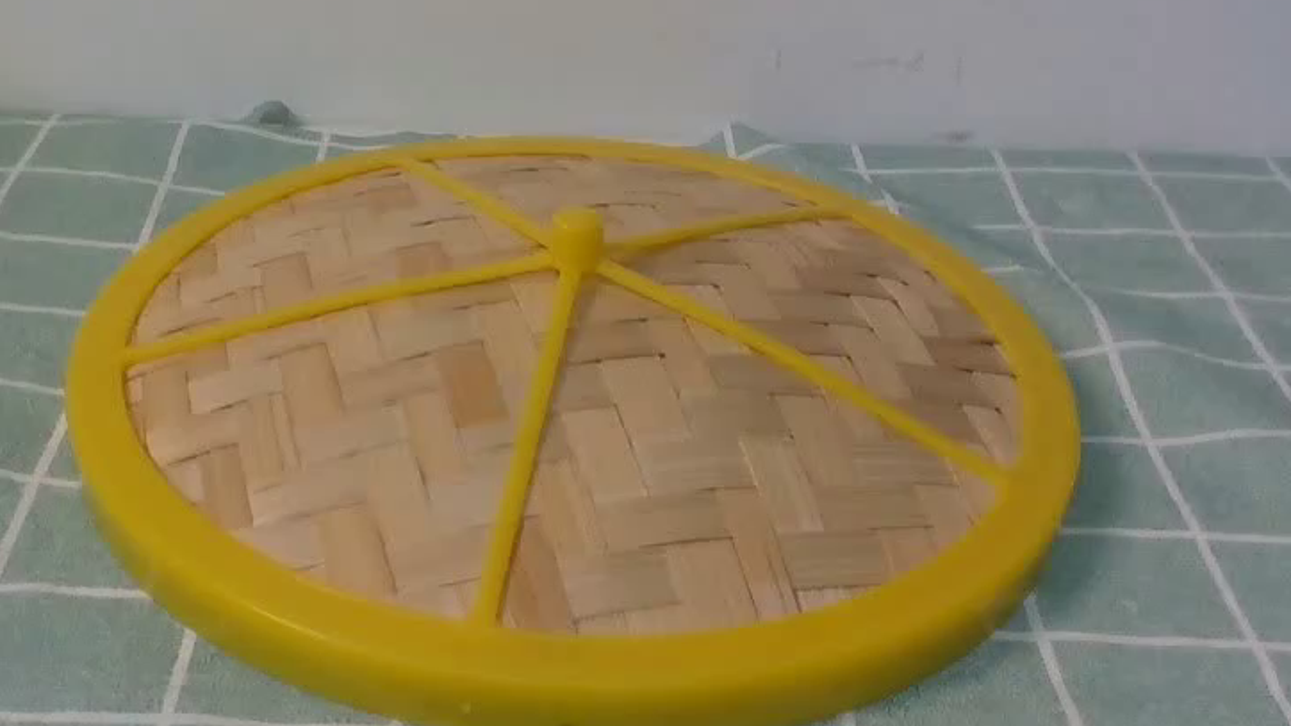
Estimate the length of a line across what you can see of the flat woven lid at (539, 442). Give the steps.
Actual size ≈ 23.6 cm
Endpoints: (74, 442), (1079, 442)
Size in the image = 1079 - 74 = 1005 px
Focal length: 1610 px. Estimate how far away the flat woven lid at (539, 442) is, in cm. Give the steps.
Distance = focal length · actual size / size in the image = 1610 · 23.6 / 1005 = 37.8 cm
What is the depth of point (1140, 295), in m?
0.489
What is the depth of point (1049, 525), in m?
0.358
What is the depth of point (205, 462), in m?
0.371
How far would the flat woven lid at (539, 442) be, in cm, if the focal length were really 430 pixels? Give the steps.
Distance = focal length · actual size / size in the image = 430 · 23.6 / 1005 = 10.1 cm
